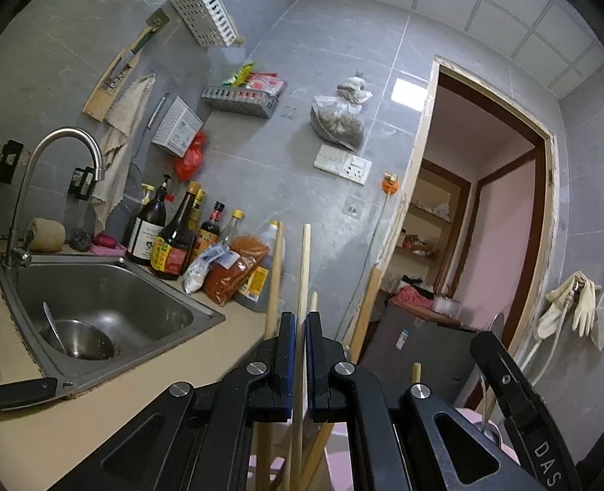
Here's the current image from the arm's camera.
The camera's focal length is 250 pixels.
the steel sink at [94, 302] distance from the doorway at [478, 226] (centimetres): 224.9
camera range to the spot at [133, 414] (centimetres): 15.3
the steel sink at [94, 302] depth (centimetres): 42.7
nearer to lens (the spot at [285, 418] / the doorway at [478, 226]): spot at [285, 418]
